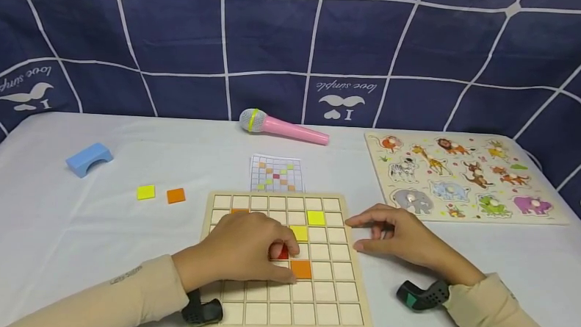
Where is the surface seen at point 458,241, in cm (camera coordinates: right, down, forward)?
(25.0, 12.7, 53.0)

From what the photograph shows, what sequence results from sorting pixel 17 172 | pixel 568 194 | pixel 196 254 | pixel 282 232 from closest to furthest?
1. pixel 196 254
2. pixel 282 232
3. pixel 17 172
4. pixel 568 194

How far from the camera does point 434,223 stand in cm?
55.8

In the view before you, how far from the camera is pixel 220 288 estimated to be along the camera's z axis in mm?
453

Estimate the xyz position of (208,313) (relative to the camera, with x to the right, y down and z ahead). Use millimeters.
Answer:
(-94, 187, 398)

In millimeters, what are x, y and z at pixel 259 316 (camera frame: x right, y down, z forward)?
(-38, 204, 431)

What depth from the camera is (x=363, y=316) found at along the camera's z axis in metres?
0.446

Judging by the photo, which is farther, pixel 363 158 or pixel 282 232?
pixel 363 158

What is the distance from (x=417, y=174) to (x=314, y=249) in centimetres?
25.8

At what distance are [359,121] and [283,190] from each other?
25.4 centimetres

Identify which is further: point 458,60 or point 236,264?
point 458,60

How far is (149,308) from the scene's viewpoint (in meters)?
0.341

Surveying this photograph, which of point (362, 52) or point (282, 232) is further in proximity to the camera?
point (362, 52)

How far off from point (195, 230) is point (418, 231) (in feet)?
1.030

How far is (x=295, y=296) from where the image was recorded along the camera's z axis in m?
0.453

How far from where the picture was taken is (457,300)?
0.426 meters

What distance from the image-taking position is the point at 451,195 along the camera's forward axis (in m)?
0.598

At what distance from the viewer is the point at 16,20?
0.497 m

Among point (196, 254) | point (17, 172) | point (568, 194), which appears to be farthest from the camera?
point (568, 194)

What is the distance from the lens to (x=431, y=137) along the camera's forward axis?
2.318ft

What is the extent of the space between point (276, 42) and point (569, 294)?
0.577m

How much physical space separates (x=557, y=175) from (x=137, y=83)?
2.588 feet

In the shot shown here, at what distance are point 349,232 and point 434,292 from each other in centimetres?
13.5
